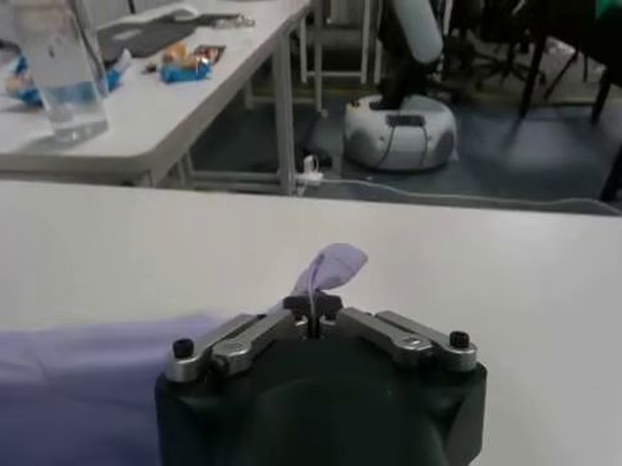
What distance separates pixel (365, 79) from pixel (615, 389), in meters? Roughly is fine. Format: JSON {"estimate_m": 3.51}
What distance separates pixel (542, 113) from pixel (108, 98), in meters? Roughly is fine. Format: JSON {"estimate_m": 2.86}
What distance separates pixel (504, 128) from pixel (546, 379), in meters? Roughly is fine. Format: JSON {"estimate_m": 2.69}
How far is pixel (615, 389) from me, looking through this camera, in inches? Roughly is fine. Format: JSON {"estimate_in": 9}
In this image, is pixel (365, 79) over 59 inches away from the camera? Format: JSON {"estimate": true}
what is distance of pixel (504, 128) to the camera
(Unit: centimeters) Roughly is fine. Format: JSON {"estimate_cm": 260}
